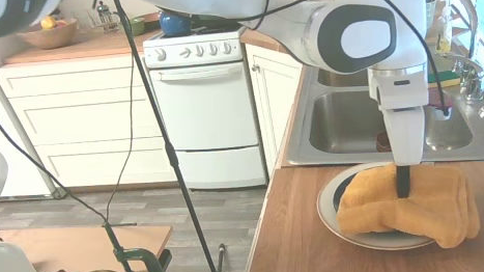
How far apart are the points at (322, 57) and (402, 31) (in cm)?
11.6
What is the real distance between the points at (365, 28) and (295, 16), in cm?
13.6
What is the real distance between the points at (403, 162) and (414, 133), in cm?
4.4
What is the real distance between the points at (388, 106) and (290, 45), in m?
0.181
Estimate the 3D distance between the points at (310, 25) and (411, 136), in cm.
20.2
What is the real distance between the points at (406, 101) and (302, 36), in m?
0.172
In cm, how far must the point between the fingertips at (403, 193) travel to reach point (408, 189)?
1.7
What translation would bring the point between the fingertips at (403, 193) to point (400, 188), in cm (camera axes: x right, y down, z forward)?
-0.9, -1.0, -1.4
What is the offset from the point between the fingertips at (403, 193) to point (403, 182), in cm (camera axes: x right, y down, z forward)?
-0.5, -2.0, -2.2
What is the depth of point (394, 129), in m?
0.548
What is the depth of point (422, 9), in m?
0.545
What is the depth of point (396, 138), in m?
0.550
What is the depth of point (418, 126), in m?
0.542
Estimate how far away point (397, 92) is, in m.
0.547
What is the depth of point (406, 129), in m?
0.545
